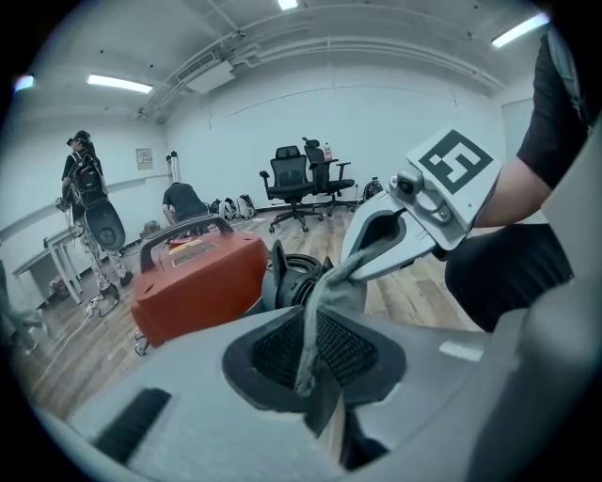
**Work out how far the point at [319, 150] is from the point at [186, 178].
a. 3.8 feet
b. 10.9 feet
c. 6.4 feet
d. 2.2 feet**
b

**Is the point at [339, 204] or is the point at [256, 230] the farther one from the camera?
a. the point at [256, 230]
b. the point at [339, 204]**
b

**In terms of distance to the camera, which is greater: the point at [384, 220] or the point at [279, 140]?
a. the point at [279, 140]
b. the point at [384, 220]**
a

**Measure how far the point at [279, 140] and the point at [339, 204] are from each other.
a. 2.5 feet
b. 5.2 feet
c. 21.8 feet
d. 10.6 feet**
b

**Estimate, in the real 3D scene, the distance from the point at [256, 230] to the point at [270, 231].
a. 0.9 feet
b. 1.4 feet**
a

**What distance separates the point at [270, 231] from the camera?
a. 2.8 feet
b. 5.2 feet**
b

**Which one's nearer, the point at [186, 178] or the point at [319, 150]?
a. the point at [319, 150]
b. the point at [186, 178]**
a

